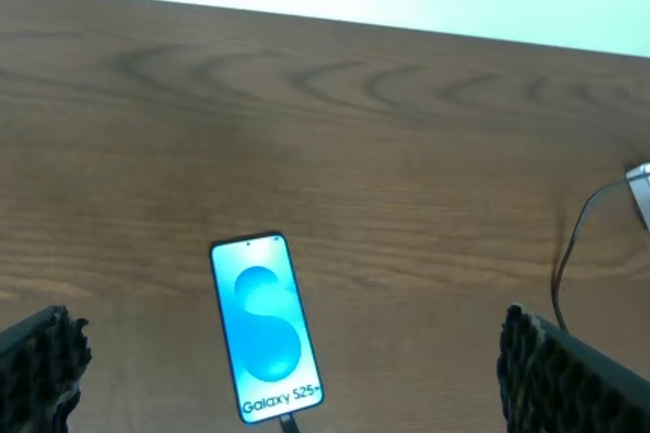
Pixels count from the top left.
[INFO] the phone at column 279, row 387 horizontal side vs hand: left
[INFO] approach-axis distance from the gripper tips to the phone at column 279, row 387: 22.3 cm
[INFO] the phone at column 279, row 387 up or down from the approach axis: down
